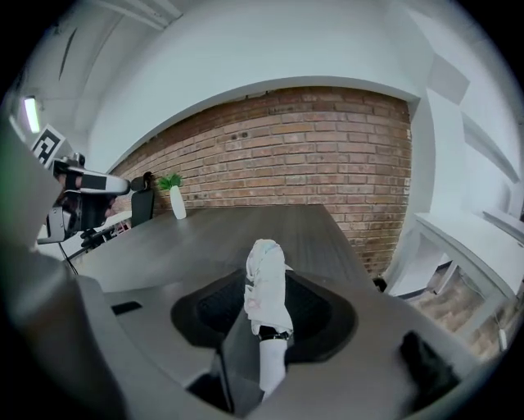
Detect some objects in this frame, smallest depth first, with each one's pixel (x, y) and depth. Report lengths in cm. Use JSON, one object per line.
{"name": "green plant", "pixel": [165, 183], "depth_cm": 62.1}
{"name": "white vase", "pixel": [178, 205], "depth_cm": 67.9}

